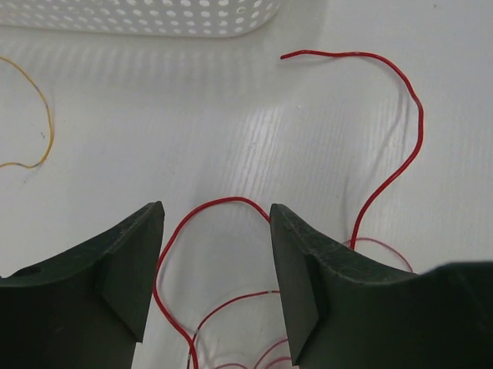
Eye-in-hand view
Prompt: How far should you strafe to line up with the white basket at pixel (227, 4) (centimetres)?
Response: 0.6 to the right

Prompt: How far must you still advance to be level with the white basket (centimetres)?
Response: 12.1

